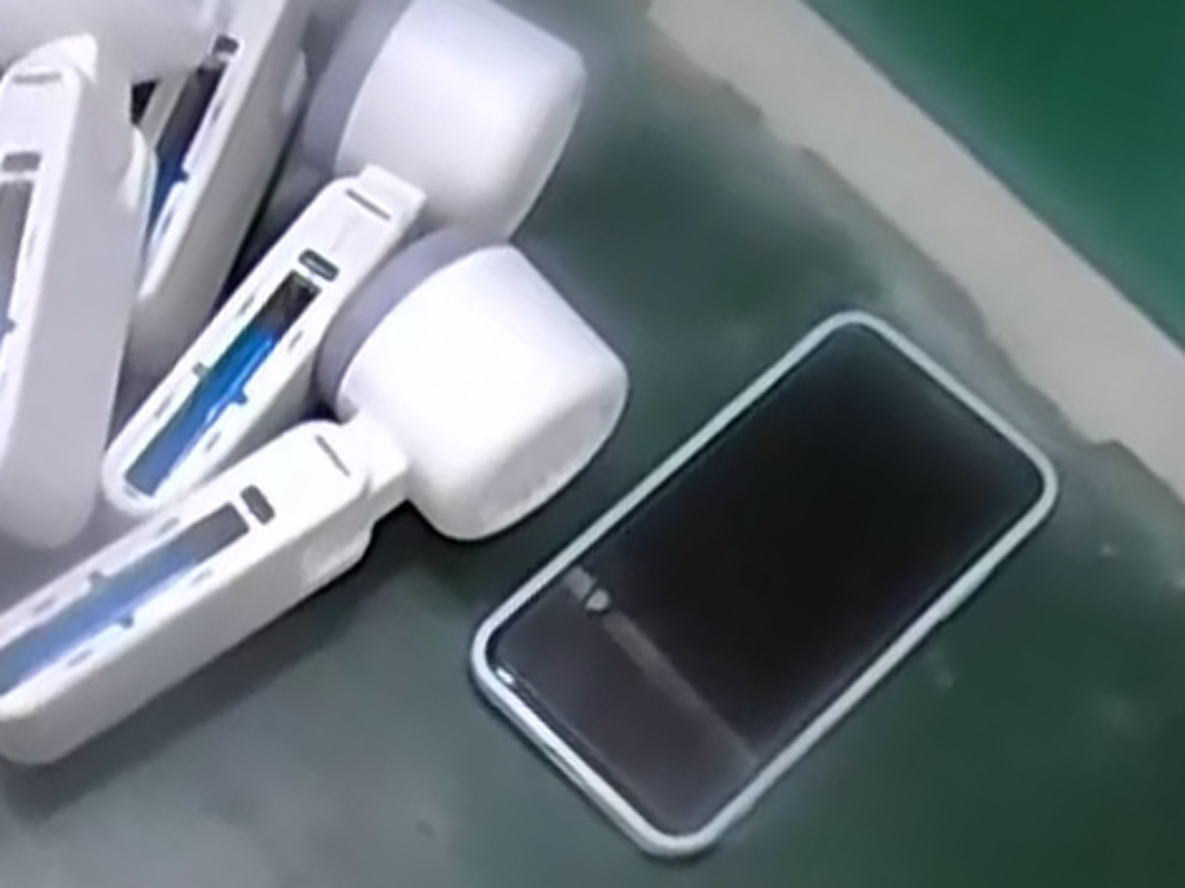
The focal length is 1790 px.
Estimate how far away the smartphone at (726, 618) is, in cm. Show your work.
Edges: (555, 767), (952, 381)
Physical size parallel to the image plane ~ 13.5 cm
Size in pixels = sqrt((952 - 555)**2 + (767 - 381)**2) = 554 px
Distance from the camera = focal length * physical size / size in pixels = 1790 * 13.5 / 554 = 43.6 cm
